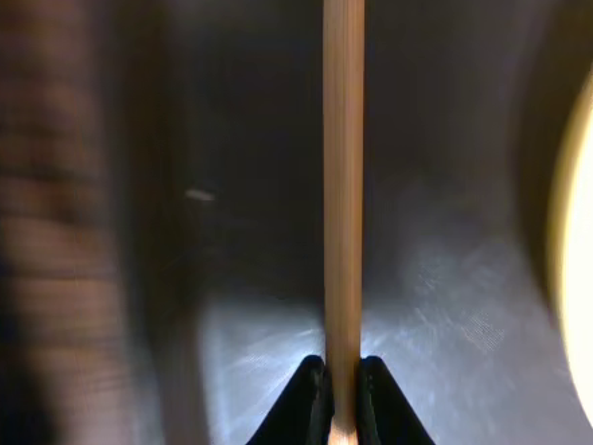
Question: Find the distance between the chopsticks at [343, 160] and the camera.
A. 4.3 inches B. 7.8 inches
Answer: A. 4.3 inches

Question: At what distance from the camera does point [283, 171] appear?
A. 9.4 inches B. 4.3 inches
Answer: B. 4.3 inches

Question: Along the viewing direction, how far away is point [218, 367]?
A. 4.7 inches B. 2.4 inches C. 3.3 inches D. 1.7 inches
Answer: A. 4.7 inches

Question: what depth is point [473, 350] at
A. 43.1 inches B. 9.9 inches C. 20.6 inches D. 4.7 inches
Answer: D. 4.7 inches

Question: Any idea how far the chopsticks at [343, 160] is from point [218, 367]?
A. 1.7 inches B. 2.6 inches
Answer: B. 2.6 inches

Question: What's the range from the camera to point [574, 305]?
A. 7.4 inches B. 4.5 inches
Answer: B. 4.5 inches

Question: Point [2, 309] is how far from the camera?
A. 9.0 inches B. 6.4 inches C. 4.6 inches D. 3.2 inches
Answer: C. 4.6 inches

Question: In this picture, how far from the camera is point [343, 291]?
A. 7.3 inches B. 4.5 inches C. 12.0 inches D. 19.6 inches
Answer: B. 4.5 inches

